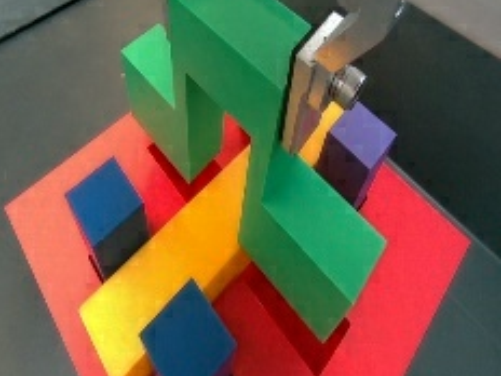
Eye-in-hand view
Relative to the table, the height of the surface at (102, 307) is 8.1 cm.
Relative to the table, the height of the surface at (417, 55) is 7.5 cm.
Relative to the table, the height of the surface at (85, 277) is 5.4 cm.
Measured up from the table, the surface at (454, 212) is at 0.0 cm.
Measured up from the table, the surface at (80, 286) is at 5.4 cm.
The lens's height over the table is 26.0 cm.
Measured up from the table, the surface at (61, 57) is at 0.0 cm.
